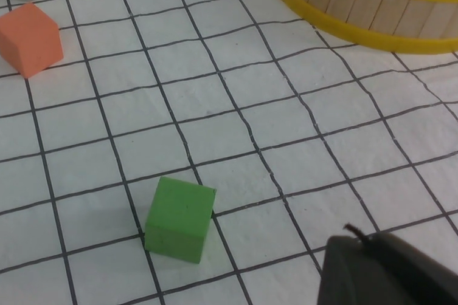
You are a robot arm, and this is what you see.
Q: The orange cube near (25, 28) is how far from the green cube near (182, 208)? Use a full sentence.
A: From the green cube near (182, 208) to the orange cube near (25, 28) it is 7.8 inches.
Q: Is the green cube near (182, 208) more than 3 inches in width? (Y/N)
A: N
Q: checking depth order, the green cube near (182, 208) or the orange cube near (25, 28) nearer the camera? Use a full sentence.
A: The nearer to the camera, of the green cube near (182, 208) and the orange cube near (25, 28), is the green cube.
